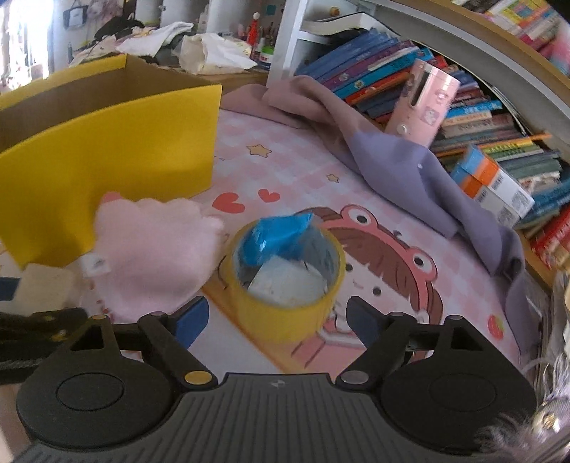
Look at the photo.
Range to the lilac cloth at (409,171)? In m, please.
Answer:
About 0.313 m
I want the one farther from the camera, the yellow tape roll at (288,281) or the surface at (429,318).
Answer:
The surface at (429,318)
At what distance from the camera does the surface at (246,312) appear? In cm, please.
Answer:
About 16.6 cm
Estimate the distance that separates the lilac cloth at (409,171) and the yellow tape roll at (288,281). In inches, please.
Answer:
About 9.6 in
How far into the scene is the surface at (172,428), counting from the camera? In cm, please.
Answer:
About 3.8 cm
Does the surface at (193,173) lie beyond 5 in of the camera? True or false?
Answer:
True
